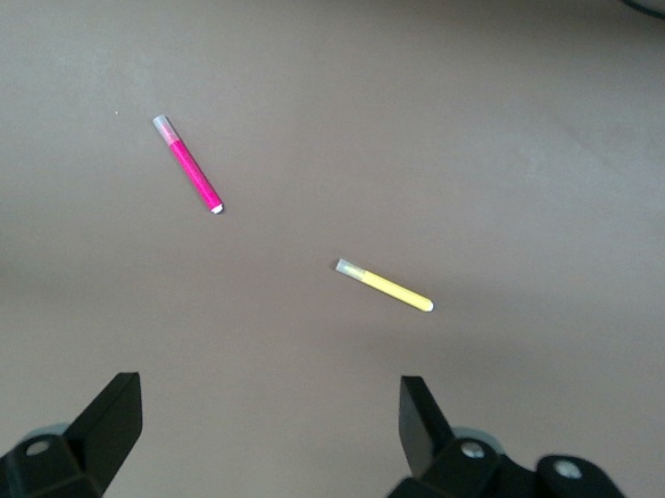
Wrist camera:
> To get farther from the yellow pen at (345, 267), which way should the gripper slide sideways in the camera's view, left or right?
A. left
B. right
A
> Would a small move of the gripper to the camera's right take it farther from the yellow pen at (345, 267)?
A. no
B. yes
A
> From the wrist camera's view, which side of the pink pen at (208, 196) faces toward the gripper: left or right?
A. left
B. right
B
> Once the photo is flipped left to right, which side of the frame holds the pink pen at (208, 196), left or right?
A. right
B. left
A
